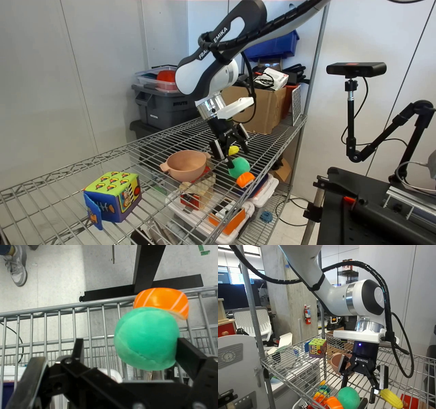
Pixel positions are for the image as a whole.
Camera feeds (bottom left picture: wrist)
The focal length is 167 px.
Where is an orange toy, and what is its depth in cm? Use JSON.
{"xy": [162, 300], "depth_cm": 17.5}
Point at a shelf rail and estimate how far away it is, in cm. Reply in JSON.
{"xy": [50, 310], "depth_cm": 22.1}
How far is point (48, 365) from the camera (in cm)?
11.2
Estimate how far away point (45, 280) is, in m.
1.101
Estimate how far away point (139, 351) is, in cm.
14.9
